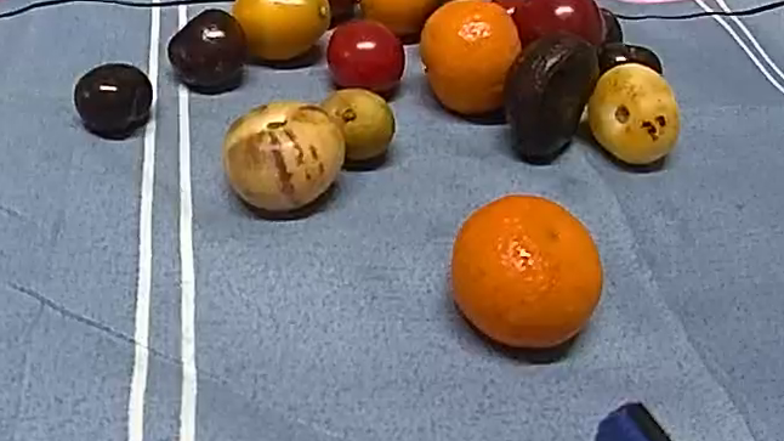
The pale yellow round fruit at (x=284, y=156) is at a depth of 23.1 cm.
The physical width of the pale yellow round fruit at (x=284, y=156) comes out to 3.9 cm.
